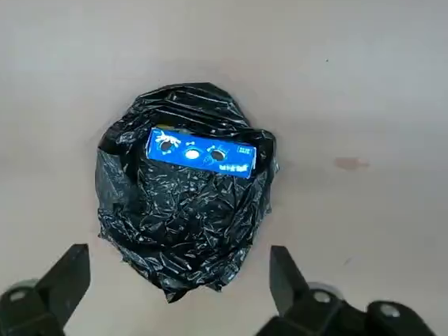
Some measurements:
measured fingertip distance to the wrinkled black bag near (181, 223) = 44.3 cm.
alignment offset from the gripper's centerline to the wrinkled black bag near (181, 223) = Left: 3.0 cm, down: 14.3 cm.
